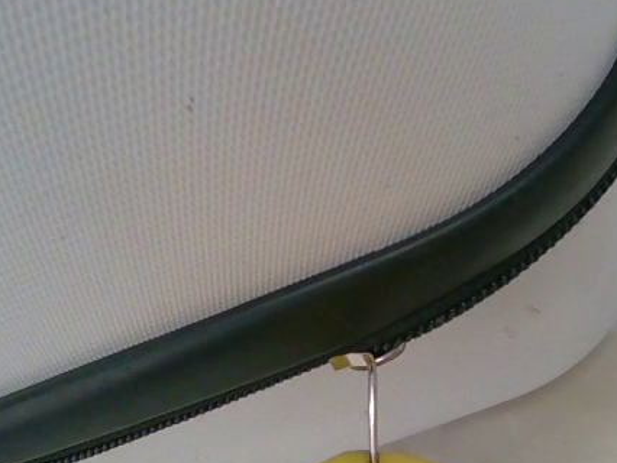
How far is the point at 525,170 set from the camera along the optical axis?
0.250 ft

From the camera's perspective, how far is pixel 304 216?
0.08 m

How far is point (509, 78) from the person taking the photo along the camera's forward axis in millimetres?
71

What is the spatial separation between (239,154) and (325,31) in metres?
0.02

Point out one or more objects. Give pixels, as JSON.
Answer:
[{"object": "black zipper band", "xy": [342, 298]}]

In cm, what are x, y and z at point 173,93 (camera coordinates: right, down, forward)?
(-1.5, -1.6, 6.7)

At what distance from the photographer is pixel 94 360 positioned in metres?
0.09

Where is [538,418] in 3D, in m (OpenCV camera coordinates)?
(0.069, 0.057, 0.163)

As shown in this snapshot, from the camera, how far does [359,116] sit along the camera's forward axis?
71mm

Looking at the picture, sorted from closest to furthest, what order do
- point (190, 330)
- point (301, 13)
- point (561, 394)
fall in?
point (301, 13)
point (190, 330)
point (561, 394)

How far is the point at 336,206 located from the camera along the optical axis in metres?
0.08

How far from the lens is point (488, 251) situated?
78 millimetres

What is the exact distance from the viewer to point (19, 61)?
6.3 centimetres

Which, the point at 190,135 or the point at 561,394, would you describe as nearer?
the point at 190,135

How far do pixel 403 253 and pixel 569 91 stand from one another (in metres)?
0.03

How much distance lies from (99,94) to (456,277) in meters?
0.05

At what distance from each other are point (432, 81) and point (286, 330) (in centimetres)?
3.9
